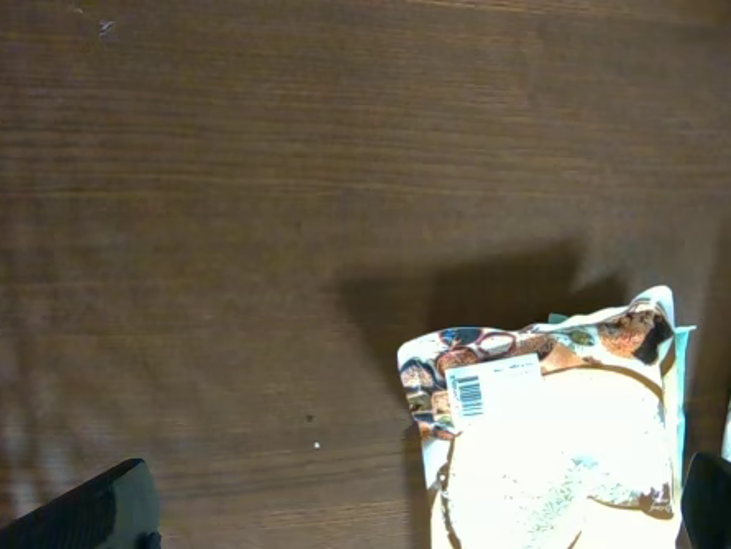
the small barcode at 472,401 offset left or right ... Right by 27 mm.
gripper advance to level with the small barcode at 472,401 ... 157 mm.
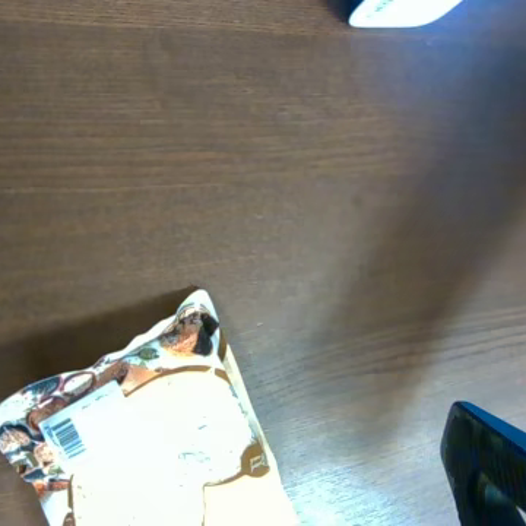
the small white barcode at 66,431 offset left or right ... Left by 84 mm.
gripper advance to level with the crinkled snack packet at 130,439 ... 142 mm.
